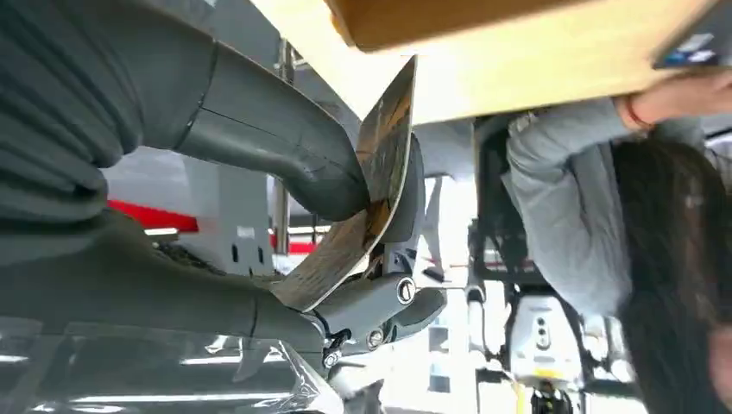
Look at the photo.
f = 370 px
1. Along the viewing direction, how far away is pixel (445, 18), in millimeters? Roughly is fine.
roughly 159 mm
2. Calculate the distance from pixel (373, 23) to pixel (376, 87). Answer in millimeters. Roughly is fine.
roughly 313 mm
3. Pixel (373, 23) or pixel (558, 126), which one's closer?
pixel (373, 23)
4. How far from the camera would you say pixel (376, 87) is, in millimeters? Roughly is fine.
roughly 474 mm
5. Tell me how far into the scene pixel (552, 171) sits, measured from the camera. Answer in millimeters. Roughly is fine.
roughly 615 mm
